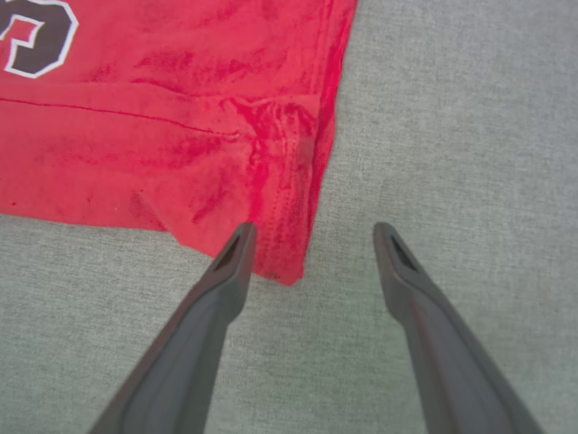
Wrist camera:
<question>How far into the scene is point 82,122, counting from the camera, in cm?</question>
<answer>14.0 centimetres</answer>
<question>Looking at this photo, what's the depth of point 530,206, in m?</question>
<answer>0.141 metres</answer>
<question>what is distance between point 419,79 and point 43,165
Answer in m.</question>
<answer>0.189 metres</answer>
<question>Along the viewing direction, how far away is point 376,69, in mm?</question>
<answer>150 millimetres</answer>
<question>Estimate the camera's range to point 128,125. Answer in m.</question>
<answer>0.139 metres</answer>
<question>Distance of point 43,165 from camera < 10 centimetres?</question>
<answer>no</answer>
